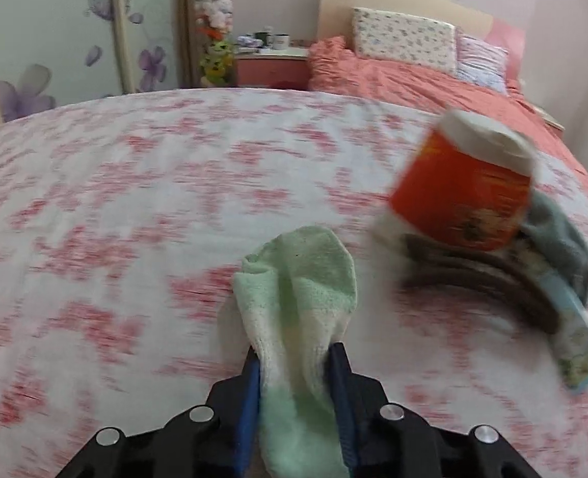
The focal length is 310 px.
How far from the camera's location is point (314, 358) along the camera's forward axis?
0.113m

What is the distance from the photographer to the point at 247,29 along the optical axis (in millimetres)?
1785

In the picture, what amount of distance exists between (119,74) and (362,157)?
1.490m

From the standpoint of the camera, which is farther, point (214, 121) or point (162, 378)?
point (214, 121)

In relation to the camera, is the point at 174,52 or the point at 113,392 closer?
the point at 113,392

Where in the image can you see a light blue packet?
(573, 346)

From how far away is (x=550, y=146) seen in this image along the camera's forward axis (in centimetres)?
115.0

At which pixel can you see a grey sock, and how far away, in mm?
(558, 239), 142 mm

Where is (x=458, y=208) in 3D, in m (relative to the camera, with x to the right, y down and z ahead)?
(0.081, -0.017, 0.140)

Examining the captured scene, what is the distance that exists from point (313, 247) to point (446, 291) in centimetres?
8.0

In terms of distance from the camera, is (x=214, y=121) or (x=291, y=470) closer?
(x=291, y=470)

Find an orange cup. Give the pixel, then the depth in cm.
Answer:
[461,198], 13.6 cm

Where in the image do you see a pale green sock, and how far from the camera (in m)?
(298,280), 0.136 m

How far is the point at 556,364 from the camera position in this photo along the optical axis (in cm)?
12.5

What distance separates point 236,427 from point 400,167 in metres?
0.227

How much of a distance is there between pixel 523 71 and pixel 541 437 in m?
2.808

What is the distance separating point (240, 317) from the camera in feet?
0.457

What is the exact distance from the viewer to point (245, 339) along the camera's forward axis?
132 mm

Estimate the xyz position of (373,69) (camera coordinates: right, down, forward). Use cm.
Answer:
(39.9, -88.9, 142.1)

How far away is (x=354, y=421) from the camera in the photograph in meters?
0.069

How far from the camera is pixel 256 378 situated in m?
0.096
